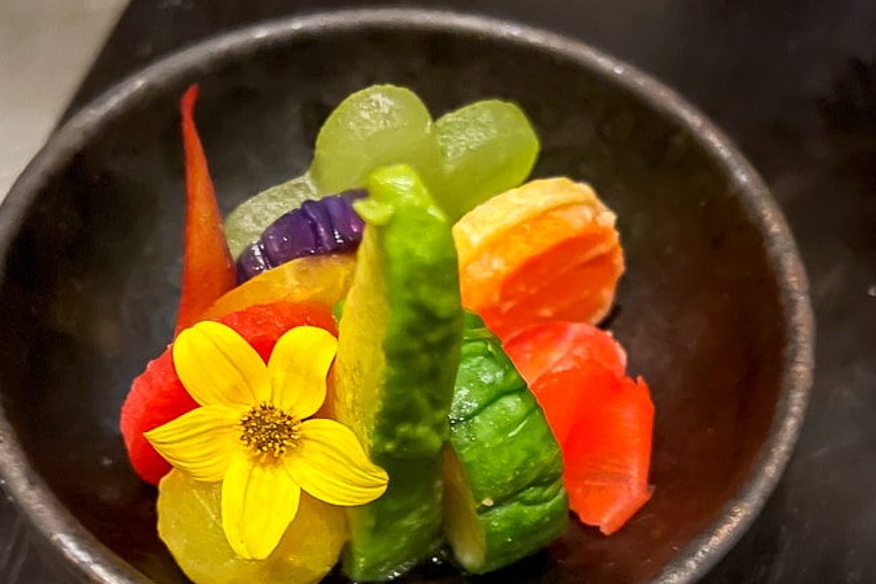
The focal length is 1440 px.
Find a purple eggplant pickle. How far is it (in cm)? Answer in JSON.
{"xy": [306, 234], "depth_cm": 22.3}
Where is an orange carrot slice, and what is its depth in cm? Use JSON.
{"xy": [199, 228], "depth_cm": 22.9}
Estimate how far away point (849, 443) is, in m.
0.256
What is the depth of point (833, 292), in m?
0.276
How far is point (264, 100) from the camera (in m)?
0.255
